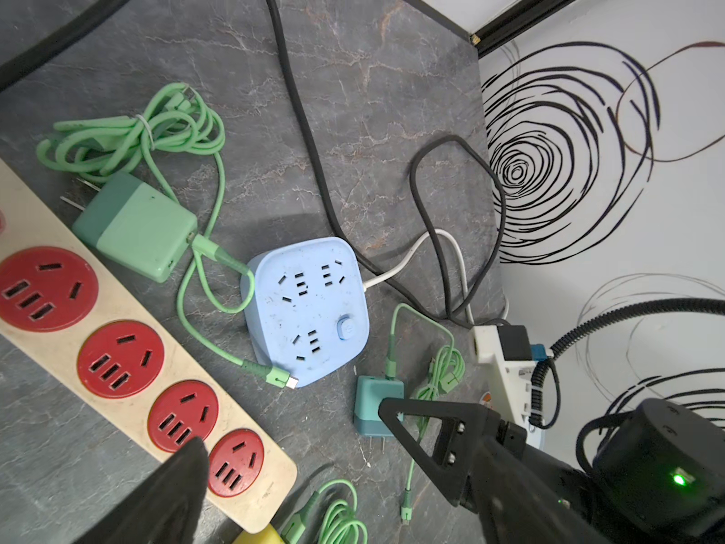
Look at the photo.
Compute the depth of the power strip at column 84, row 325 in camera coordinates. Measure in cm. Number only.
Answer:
13.8
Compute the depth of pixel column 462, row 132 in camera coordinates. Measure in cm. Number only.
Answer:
46.1
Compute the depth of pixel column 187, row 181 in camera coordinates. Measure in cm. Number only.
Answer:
19.9
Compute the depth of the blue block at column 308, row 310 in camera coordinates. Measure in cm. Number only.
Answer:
22.5
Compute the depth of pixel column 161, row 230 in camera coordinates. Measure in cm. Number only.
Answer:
16.0
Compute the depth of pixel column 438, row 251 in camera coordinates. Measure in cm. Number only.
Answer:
33.7
